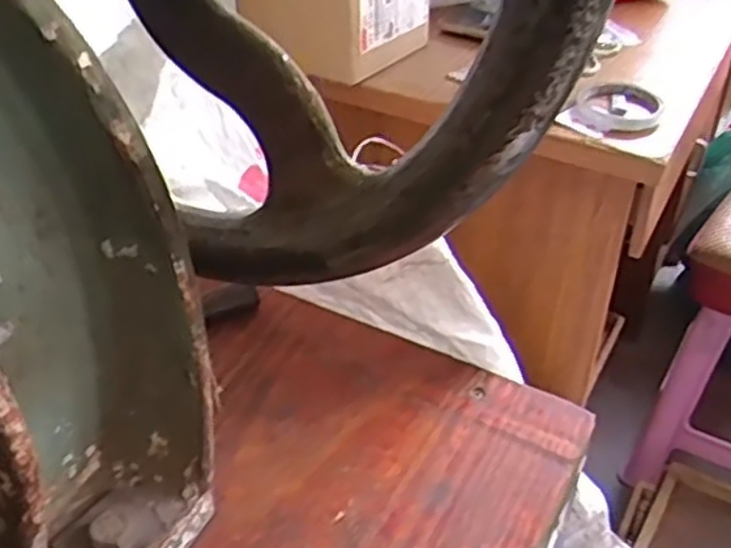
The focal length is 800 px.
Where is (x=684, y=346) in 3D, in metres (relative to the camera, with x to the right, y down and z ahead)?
(0.506, 0.115, 1.250)

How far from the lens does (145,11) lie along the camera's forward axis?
0.350 meters

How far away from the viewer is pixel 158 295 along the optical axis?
0.374 meters

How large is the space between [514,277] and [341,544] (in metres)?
0.614

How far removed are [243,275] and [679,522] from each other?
89.0cm

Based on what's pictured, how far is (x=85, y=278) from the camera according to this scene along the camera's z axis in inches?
14.93

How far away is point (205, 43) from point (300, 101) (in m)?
0.049

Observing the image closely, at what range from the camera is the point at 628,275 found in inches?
59.09

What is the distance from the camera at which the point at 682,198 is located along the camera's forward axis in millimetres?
1477

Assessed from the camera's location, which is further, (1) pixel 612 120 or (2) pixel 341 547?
(1) pixel 612 120

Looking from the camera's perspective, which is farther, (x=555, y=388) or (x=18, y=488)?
(x=555, y=388)

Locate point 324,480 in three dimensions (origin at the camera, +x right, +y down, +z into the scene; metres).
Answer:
(-0.023, 0.115, 0.450)

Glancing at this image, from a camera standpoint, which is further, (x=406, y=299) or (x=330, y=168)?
(x=406, y=299)

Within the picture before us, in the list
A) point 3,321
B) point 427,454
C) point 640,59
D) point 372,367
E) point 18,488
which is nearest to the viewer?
point 18,488

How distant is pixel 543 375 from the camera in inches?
42.51

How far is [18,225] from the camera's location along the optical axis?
334mm

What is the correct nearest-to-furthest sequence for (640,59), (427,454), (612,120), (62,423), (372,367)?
1. (62,423)
2. (427,454)
3. (372,367)
4. (612,120)
5. (640,59)

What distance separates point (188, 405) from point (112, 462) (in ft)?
0.205

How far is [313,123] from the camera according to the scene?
0.337 meters

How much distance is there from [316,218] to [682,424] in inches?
43.12

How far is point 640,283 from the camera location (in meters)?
1.522

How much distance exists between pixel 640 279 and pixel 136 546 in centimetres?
130.2

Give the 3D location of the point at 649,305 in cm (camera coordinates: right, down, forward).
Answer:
(55.8, 6.3, 155.4)
